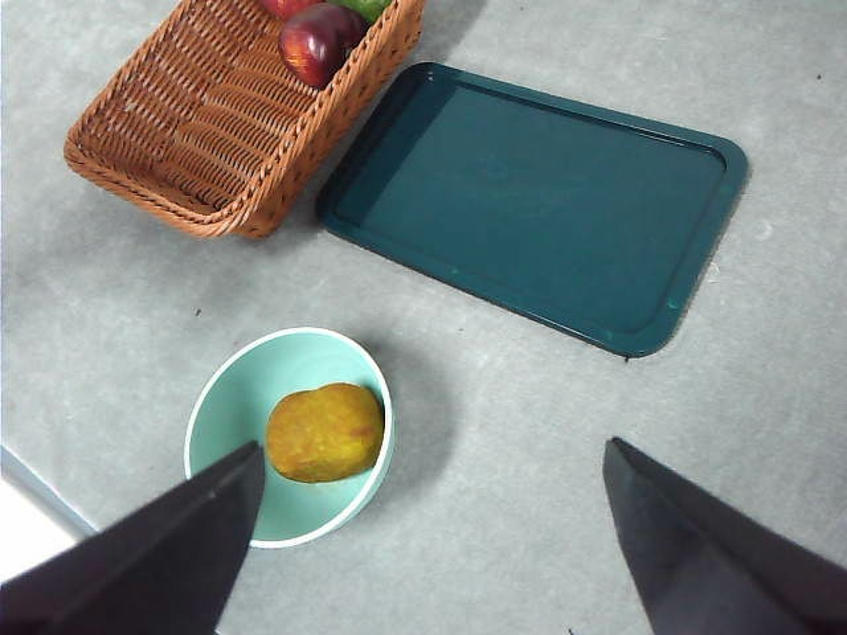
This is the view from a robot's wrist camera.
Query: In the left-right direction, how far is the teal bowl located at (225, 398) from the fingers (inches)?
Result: Close to 4.8 inches left.
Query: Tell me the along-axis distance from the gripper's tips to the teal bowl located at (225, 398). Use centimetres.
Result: Around 20.7 centimetres to go.
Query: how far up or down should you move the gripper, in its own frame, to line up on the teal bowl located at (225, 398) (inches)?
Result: You'd move 4.0 inches down.
